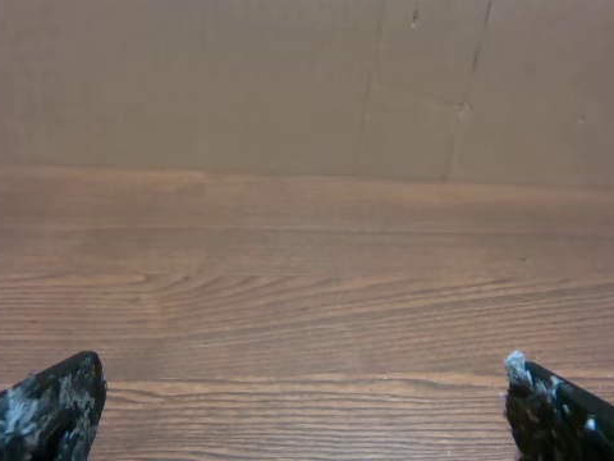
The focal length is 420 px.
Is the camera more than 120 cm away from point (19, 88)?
no
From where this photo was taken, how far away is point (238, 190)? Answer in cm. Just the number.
56.4
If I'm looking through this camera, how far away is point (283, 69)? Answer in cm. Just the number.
55.4
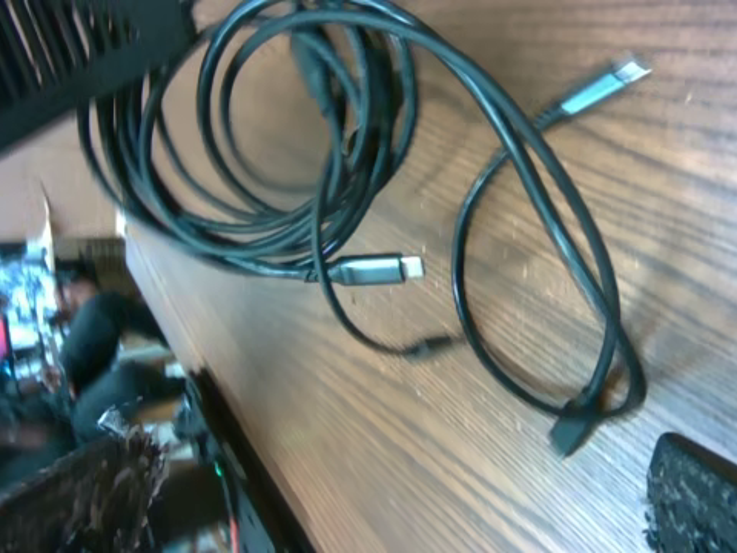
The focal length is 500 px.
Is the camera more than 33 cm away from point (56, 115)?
no
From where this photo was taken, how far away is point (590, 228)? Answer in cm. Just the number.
16.1
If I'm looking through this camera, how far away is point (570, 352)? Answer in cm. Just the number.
19.4
